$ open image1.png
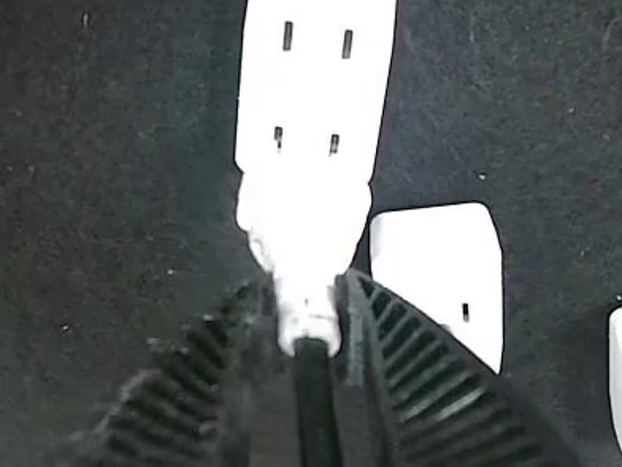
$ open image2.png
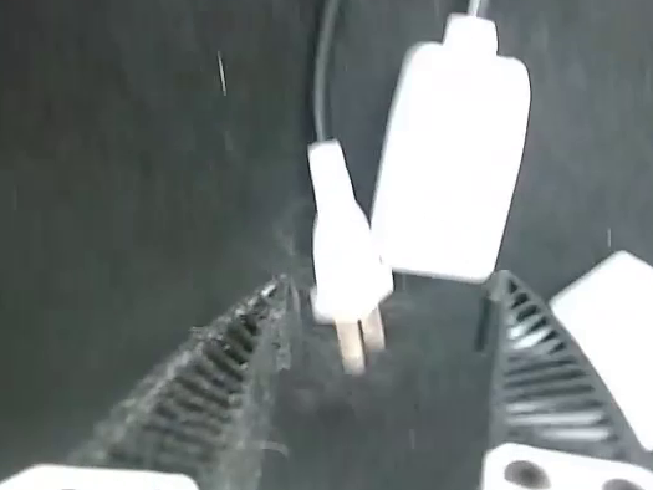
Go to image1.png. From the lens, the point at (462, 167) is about 17.5 cm away.
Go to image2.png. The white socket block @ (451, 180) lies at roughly 13.3 cm from the camera.
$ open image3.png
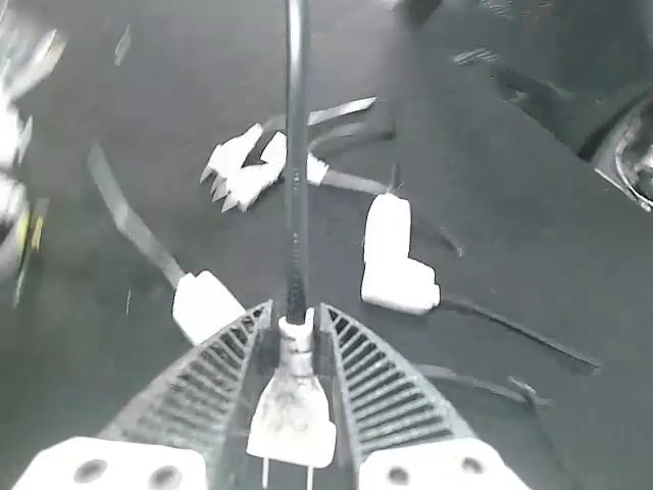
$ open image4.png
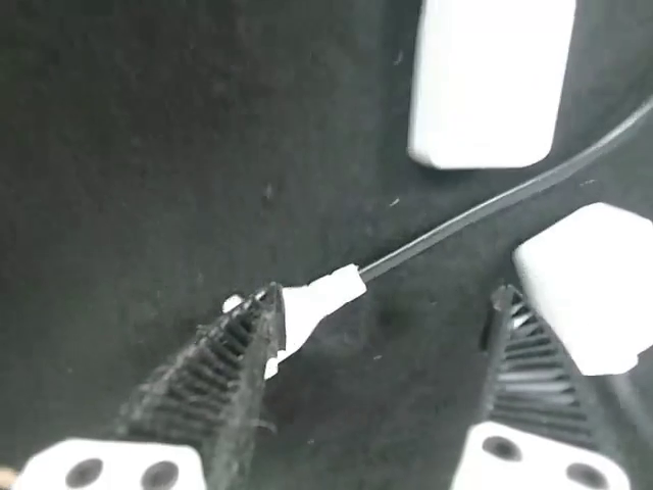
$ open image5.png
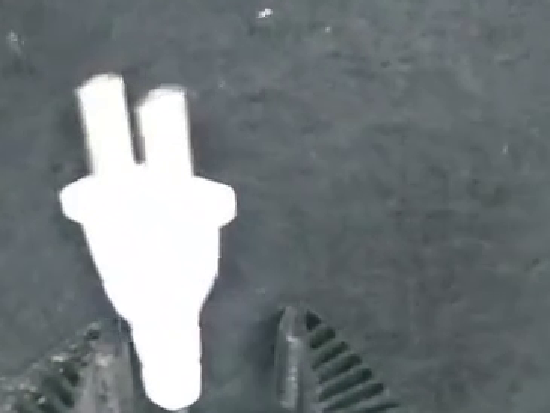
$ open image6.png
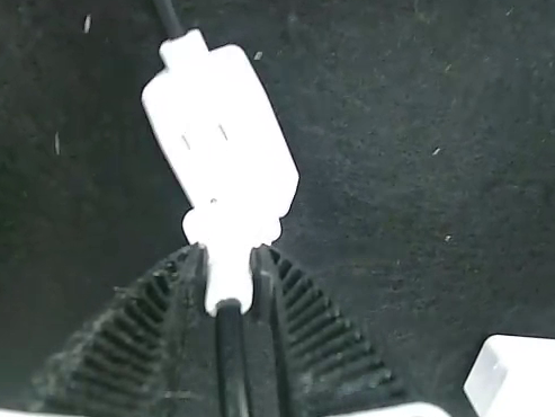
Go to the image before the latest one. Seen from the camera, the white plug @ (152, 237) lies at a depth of 10.1 cm.
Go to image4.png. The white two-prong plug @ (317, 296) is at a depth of 13.8 cm.
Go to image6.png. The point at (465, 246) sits 16.8 cm from the camera.
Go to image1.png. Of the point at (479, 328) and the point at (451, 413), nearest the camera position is the point at (451, 413).
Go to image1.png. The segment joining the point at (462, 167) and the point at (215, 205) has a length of 6.3 cm.
